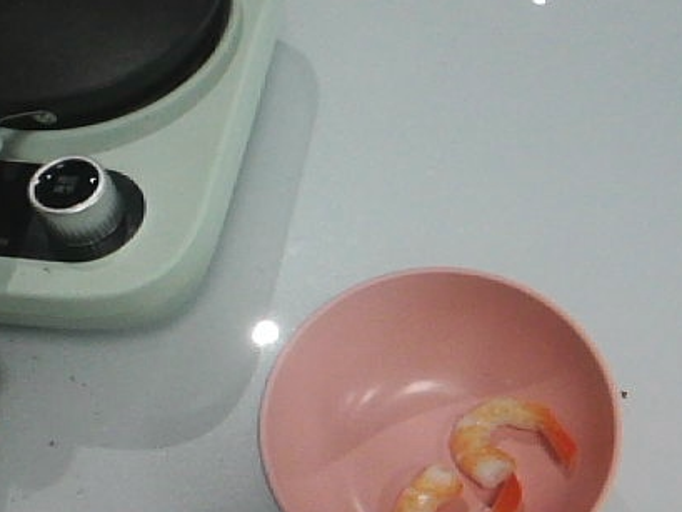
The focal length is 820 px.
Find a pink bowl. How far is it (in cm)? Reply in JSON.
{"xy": [371, 386], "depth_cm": 35.3}
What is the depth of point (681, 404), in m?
0.370
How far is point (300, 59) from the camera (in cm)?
48.6
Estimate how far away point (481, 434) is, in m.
0.349
